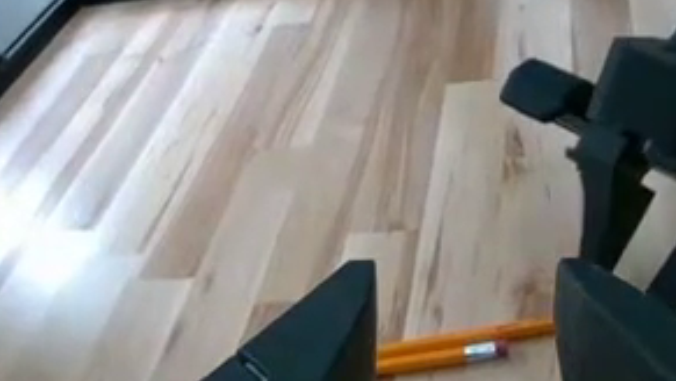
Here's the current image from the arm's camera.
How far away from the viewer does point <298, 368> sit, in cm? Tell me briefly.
Point <298, 368> sits about 7.4 cm away.
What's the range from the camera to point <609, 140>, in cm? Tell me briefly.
Roughly 31.1 cm.
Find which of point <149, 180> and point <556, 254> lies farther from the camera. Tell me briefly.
Point <149, 180>, it's more distant.
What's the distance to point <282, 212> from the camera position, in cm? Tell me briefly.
I'd say 47.5 cm.
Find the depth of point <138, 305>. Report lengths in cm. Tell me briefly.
Roughly 44.9 cm from the viewpoint.
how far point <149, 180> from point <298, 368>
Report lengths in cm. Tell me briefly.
48.3 cm
